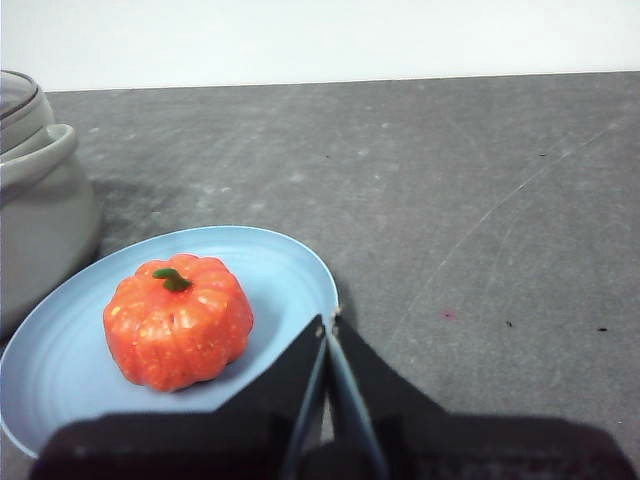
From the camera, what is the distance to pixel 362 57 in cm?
71.7

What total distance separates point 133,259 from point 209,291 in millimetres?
127

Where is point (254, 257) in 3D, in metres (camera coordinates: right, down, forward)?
(-0.057, 0.014, 0.347)

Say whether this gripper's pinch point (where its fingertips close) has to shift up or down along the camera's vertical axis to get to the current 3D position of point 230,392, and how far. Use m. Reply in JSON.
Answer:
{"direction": "down", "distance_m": 0.061}

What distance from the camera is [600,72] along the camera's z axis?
65.6cm

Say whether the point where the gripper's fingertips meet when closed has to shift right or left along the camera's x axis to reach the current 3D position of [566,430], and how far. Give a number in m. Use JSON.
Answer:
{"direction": "right", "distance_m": 0.029}

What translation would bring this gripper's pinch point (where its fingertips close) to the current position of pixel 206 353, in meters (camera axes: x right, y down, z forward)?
(-0.064, 0.035, 0.104)

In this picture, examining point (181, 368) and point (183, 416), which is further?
point (181, 368)

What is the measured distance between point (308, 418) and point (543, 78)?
2.287 feet

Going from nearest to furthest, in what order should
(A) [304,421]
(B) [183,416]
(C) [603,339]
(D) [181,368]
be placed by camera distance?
(B) [183,416] < (A) [304,421] < (D) [181,368] < (C) [603,339]

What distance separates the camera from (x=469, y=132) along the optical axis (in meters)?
0.52

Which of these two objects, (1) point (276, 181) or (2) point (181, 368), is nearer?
(2) point (181, 368)

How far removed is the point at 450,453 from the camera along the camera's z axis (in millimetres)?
52

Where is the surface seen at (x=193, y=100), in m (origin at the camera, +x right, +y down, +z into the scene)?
(-0.216, -0.222, 0.726)

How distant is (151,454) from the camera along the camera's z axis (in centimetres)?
5.1

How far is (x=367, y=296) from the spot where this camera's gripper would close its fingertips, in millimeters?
183

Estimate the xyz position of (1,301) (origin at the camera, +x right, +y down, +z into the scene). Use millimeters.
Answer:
(-201, 39, 278)

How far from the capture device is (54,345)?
28.9 cm

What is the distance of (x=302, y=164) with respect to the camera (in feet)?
1.62

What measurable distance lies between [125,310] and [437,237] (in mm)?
234

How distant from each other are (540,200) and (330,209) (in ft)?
0.60

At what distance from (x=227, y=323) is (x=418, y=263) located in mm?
156

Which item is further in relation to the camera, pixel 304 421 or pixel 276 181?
pixel 276 181

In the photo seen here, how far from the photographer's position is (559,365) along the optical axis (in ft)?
0.83

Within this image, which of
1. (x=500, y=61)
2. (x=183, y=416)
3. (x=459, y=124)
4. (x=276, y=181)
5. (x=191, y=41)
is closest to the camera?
(x=183, y=416)

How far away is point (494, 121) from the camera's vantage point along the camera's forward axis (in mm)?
542

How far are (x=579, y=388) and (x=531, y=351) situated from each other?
30mm
